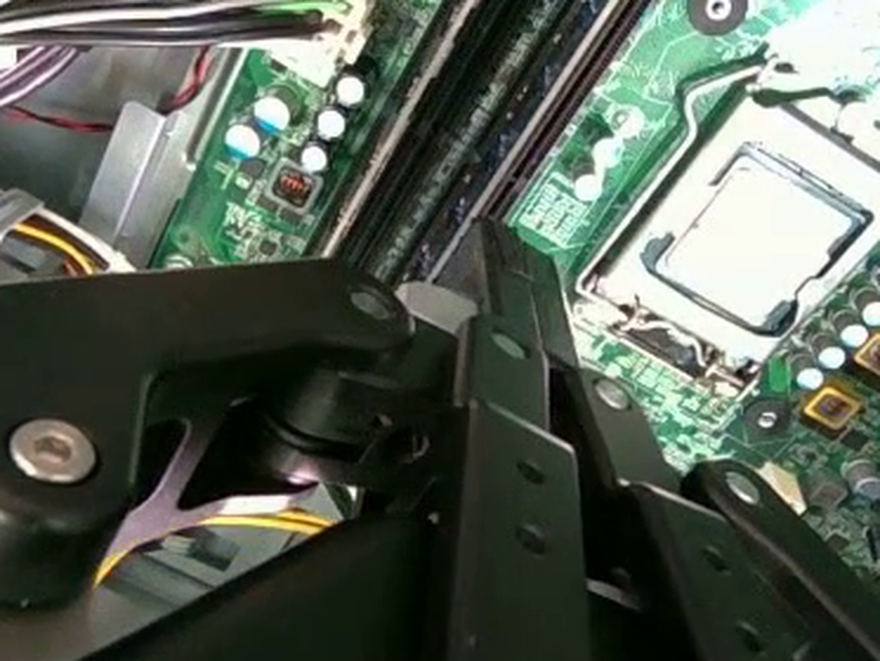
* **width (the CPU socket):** 2.6 inches.
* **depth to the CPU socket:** 8.2 inches.
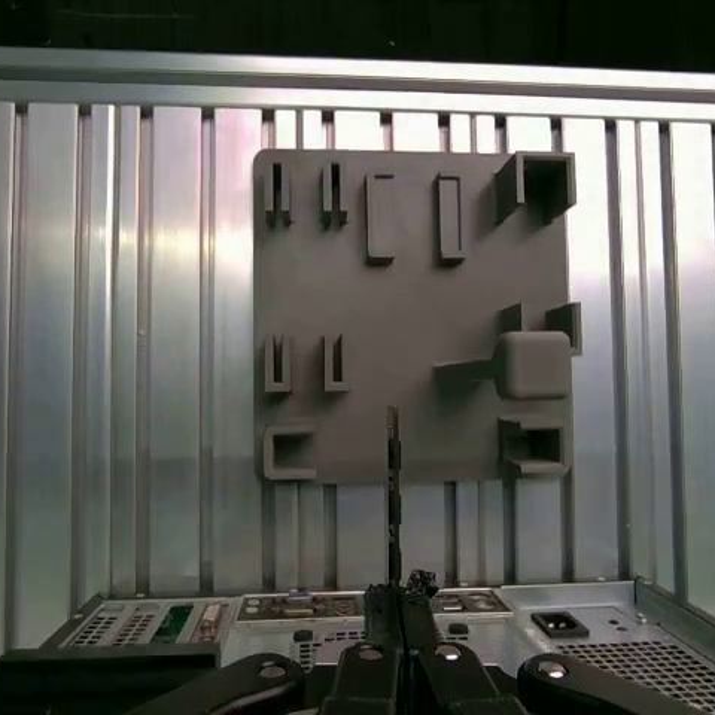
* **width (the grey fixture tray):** 7.8 inches.
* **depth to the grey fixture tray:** 15.1 inches.
